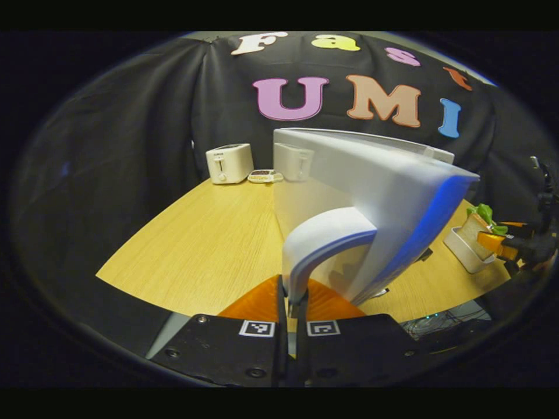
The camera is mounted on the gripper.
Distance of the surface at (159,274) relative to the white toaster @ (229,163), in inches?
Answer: ~19.0 in
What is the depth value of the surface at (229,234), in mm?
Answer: ~398 mm
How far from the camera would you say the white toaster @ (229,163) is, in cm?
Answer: ~63.2 cm
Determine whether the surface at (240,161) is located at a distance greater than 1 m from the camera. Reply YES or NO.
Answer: NO
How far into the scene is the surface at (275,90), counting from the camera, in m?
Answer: ~0.600 m
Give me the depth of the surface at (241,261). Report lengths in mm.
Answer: ~323 mm
